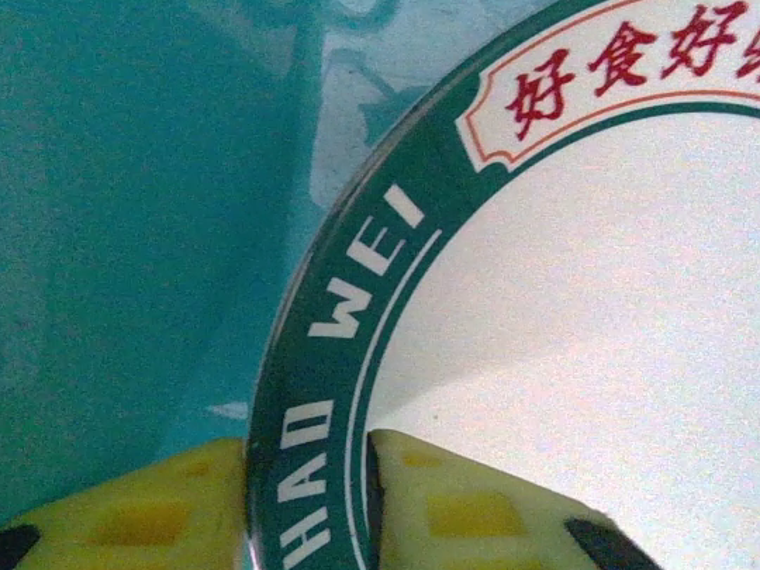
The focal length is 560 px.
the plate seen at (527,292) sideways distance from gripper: Right by 3.7 centimetres.
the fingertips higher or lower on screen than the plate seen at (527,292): Lower.
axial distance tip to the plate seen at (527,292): 1.5 centimetres.
